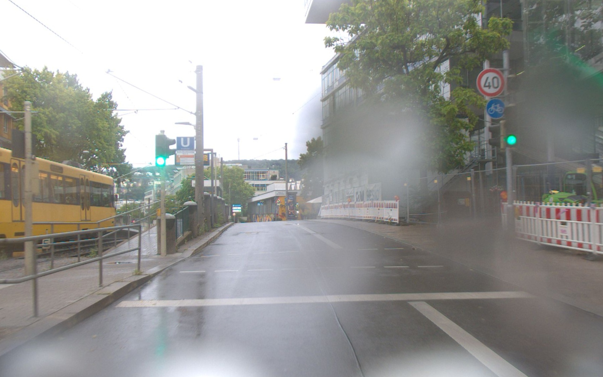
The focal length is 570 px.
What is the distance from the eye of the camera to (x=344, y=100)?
6675cm

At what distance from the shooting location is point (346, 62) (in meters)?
27.6

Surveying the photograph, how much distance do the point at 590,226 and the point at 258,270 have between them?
7028 millimetres

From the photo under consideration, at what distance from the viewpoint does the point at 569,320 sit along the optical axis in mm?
6816

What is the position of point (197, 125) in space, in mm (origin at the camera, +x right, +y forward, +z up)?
(-4258, 23392, 2470)

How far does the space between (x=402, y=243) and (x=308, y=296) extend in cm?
842

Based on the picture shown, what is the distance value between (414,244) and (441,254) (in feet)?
8.28

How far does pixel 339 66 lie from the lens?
91.7 ft

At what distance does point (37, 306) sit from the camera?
674 centimetres

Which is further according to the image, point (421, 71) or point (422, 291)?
point (421, 71)

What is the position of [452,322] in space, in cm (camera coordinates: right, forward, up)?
(180, 680, -152)

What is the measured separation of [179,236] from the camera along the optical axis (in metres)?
17.7

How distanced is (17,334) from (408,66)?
27.9 m

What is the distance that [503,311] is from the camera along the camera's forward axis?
7337 millimetres

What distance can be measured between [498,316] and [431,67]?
25.7m

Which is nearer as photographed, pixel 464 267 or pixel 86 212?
pixel 464 267

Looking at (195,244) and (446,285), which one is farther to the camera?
(195,244)

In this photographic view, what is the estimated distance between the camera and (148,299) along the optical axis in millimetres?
8627

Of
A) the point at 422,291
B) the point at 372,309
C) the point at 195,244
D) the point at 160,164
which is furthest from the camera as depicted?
the point at 195,244

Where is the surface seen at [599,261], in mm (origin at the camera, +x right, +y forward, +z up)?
(5881, 11261, -1368)

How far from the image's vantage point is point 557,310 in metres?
7.38

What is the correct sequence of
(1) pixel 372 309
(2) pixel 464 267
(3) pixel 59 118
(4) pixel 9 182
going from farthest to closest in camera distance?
(3) pixel 59 118, (4) pixel 9 182, (2) pixel 464 267, (1) pixel 372 309

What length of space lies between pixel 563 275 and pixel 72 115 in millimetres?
63762
